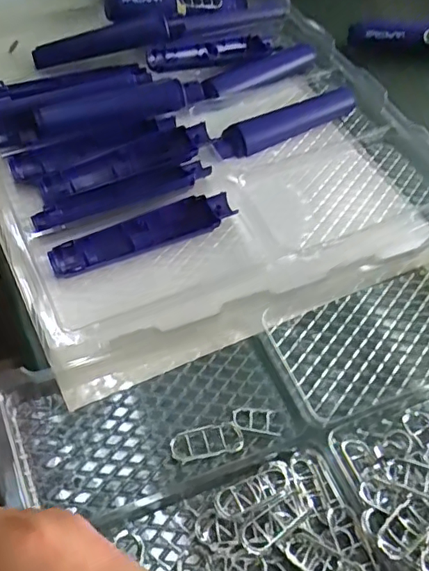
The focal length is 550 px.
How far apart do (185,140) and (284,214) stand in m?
0.12

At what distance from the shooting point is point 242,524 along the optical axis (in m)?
0.35

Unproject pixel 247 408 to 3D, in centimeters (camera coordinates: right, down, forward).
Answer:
(2.4, 9.2, 40.6)

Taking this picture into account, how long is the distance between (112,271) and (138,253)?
0.03 m

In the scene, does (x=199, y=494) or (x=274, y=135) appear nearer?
(x=199, y=494)

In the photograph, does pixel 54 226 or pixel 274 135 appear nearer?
pixel 54 226

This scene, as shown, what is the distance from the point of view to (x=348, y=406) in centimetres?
42.4

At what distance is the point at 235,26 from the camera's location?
25.58 inches

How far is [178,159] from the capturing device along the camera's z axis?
0.52 meters

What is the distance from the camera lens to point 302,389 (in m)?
0.43

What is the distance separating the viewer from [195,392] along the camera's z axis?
1.342ft

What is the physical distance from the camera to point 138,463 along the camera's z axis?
14.82 inches

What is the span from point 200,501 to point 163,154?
0.32 m

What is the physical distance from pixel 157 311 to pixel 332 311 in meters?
0.15

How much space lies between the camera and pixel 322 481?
0.38m

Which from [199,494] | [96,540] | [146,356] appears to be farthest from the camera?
[146,356]

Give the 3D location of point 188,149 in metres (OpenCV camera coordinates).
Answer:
(-0.025, -0.127, 0.516)

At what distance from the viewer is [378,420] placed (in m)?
0.42

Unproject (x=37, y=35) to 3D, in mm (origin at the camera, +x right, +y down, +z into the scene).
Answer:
(-211, -299, 648)

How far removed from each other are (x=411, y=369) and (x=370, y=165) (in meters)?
0.23

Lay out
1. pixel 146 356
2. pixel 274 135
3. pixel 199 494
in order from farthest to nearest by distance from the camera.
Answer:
pixel 274 135
pixel 146 356
pixel 199 494

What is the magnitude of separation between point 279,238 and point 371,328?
0.357ft
